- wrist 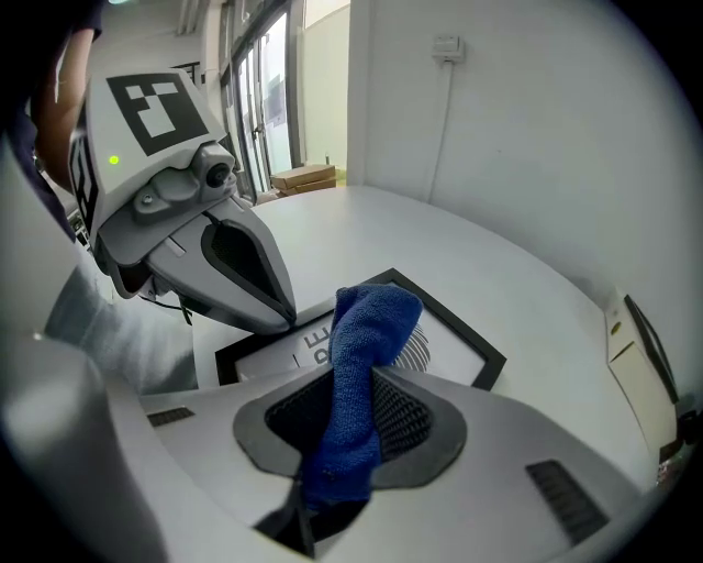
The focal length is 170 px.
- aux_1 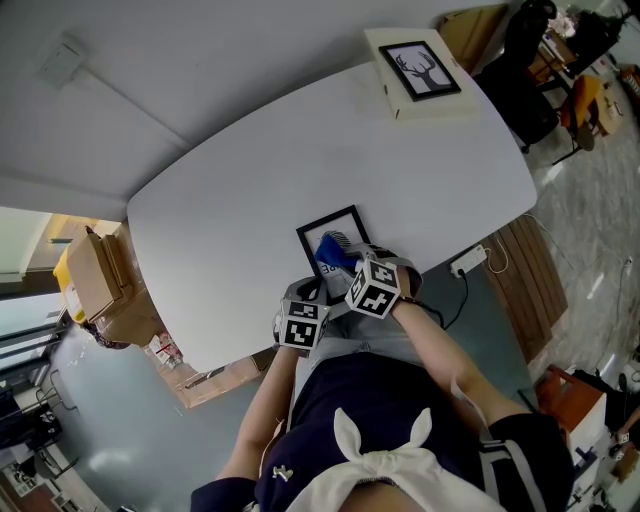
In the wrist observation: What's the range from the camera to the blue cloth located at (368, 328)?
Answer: 109 mm
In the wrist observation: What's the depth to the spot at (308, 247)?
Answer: 251 mm
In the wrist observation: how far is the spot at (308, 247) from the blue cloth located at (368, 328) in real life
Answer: 183 mm
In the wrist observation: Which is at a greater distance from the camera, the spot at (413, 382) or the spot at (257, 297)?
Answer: the spot at (257, 297)
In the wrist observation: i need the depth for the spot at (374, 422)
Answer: 82 mm
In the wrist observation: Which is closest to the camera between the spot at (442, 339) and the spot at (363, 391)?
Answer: the spot at (363, 391)
